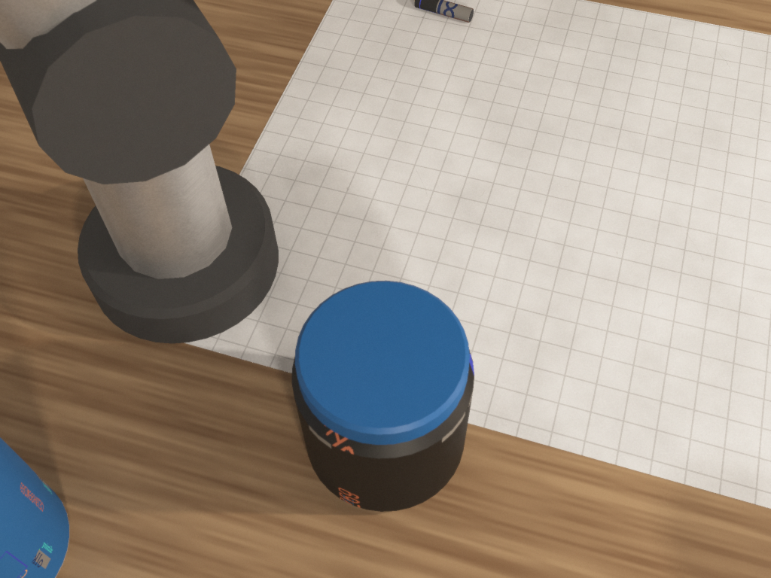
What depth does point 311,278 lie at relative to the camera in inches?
20.09

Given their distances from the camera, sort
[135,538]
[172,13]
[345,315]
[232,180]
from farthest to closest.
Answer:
[232,180] > [135,538] > [345,315] > [172,13]

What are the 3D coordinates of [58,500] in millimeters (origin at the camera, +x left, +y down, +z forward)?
(163, 106, 423)

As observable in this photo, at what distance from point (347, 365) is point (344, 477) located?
6.2cm

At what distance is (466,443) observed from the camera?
451 millimetres

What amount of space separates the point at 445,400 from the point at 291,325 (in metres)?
0.158

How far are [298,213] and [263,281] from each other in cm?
6.8

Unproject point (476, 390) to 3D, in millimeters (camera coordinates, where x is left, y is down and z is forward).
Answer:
(-50, 56, 468)

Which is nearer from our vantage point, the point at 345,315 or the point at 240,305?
the point at 345,315

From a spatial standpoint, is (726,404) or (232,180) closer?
(726,404)

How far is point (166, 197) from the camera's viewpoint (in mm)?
416

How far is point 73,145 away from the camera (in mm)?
346

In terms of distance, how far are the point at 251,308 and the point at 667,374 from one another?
238 mm

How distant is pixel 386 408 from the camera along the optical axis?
357 millimetres

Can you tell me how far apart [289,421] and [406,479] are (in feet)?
0.307

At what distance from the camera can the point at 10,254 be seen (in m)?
0.523

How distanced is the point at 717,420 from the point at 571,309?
9.9cm

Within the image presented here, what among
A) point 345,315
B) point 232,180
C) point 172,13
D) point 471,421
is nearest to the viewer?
point 172,13

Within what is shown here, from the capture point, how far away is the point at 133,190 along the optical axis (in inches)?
15.97

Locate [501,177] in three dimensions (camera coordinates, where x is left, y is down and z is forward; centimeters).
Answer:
(-7.5, -7.3, 55.1)

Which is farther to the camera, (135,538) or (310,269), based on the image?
(310,269)

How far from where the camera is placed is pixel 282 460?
1.468 ft

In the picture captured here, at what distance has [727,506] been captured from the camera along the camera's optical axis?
43.0 centimetres
